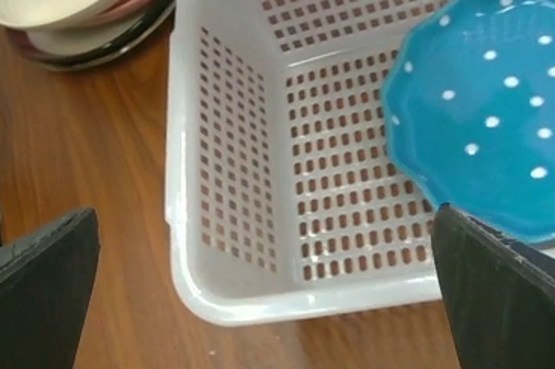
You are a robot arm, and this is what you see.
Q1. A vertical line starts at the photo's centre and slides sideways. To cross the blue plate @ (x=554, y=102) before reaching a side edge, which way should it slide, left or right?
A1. Right.

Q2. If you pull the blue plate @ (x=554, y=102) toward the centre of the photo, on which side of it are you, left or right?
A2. Left.

